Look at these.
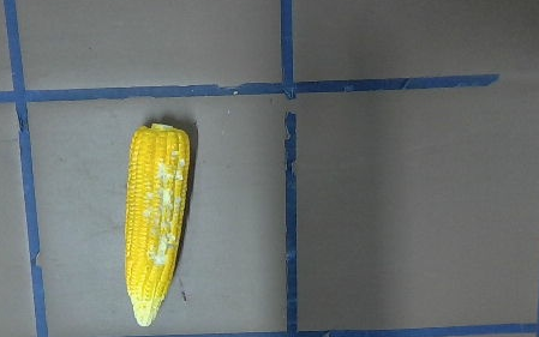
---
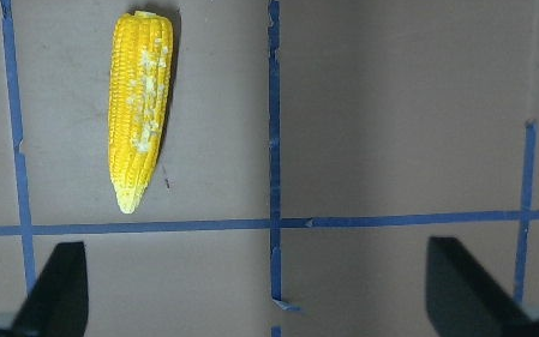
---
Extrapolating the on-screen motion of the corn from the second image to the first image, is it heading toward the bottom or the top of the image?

the bottom

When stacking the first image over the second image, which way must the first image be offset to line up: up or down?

up

